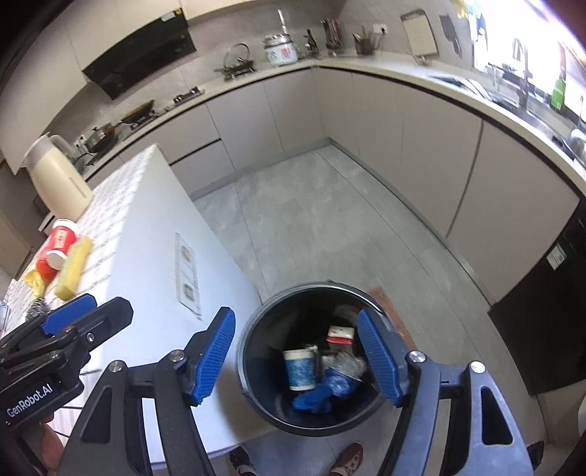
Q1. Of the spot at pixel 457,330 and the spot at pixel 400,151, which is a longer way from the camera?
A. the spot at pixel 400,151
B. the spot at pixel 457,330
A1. A

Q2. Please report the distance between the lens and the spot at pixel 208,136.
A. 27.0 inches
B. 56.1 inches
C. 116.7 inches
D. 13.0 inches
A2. B

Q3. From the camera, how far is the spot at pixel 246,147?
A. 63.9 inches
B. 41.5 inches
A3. A

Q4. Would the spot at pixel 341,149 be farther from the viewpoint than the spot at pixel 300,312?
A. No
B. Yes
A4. B

